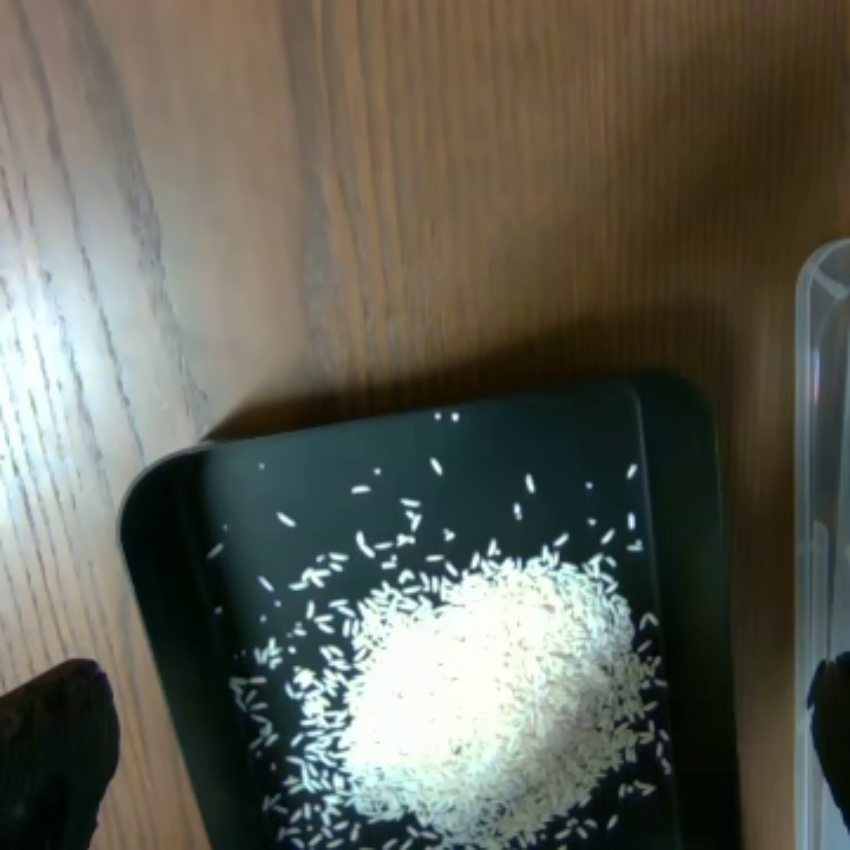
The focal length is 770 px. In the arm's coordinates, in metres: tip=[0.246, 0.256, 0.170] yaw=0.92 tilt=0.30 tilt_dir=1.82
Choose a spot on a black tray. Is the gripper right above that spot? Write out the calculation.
Black tray: at (572, 435)
Going straight down, the gripper lands at: (361, 407)
Error right in the image: about 0.076 m
Error up in the image: about -0.012 m
Image right, in the arm's axes = (cos(yaw), sin(yaw)) = (cos(0.92), sin(0.92)) = (0.606, 0.796)
Image up, in the arm's axes = (-sin(yaw), cos(yaw)) = (-0.796, 0.606)
Move = error right * image right + error up * image up = 0.076 * (0.606, 0.796) + (-0.012) * (-0.796, 0.606) = (0.056, 0.053) m
Goal = tip + move = (0.246, 0.256) + (0.056, 0.053) = (0.302, 0.309) m
Distance to move = sqrt(0.056^2 + 0.053^2) = 0.077 m
Lined up (within 0.02 m)? 0.077 >= 0.02, so no
